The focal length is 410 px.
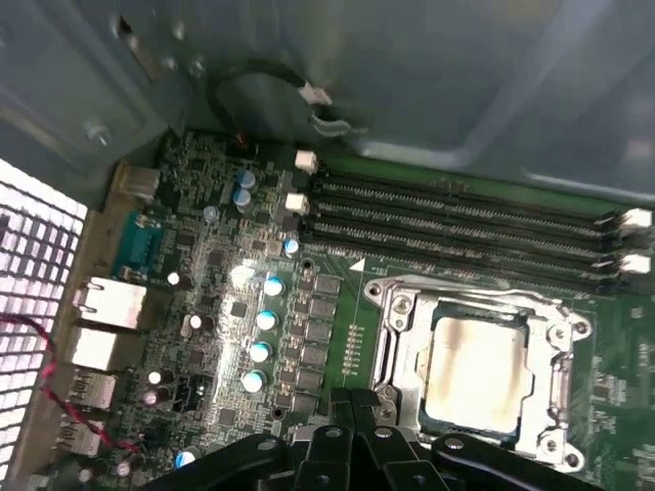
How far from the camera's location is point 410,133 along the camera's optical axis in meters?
0.181

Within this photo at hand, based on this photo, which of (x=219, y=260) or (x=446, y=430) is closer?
(x=446, y=430)

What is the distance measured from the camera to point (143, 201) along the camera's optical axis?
18.0 centimetres

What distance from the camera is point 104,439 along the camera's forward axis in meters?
0.148

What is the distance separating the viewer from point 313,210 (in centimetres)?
18.7

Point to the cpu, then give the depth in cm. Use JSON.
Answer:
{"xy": [476, 371], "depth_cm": 17.3}

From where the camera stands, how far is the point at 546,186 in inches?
7.67

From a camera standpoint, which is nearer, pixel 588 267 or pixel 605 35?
pixel 605 35

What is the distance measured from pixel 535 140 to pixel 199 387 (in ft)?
0.580

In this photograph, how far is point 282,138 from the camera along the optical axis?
19.9 centimetres

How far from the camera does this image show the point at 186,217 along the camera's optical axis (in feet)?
0.644

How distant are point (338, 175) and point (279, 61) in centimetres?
6.3

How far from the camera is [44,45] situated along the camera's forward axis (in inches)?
3.83

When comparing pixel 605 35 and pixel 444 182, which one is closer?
pixel 605 35

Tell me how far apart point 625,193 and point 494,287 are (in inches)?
3.07

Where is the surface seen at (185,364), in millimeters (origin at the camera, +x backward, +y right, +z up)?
(-182, -63, -51)

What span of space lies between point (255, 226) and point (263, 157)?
0.036m

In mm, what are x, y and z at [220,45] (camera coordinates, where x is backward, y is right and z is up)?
(-142, -37, 73)
